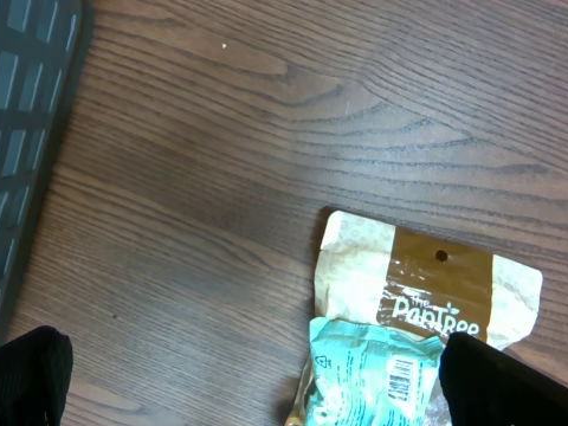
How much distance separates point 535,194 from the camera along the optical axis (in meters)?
0.275

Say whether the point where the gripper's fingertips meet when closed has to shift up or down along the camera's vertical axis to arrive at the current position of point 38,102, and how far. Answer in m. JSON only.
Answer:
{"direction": "up", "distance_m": 0.095}

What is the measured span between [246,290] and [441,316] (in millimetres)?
131

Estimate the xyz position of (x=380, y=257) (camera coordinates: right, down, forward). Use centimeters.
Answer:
(6.1, 2.8, 25.2)

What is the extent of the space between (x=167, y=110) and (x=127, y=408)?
23.9 cm

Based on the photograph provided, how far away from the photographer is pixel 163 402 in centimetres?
30.0

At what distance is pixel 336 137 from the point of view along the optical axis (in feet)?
0.876

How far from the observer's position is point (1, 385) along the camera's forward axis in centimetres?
6.9

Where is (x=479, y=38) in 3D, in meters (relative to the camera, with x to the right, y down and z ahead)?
(0.125, -0.112, 0.257)

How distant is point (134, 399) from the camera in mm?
299

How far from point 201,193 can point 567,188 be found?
0.819 feet

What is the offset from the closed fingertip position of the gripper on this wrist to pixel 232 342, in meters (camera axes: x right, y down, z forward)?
(-0.031, 0.065, 0.197)

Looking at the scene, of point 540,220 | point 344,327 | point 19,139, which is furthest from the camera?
point 540,220

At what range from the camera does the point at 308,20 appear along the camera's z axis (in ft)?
0.832

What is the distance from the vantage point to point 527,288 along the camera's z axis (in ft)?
0.889

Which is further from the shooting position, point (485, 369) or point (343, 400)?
point (343, 400)

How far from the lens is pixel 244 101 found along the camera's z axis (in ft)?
0.859

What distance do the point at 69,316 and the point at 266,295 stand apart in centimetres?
15.6

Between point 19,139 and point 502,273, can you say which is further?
point 502,273

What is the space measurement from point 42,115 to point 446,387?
0.766ft

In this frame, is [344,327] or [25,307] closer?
[344,327]

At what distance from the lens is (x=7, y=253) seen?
0.751 ft

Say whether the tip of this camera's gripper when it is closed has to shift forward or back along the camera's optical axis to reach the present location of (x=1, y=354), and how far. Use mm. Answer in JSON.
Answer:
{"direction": "back", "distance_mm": 24}

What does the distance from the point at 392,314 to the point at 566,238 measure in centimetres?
13.8

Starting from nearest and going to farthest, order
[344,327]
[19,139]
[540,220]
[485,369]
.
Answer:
[485,369]
[19,139]
[344,327]
[540,220]

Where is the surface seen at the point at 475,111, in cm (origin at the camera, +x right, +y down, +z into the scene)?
(12.6, -6.7, 26.5)

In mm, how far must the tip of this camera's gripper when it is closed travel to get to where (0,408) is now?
53
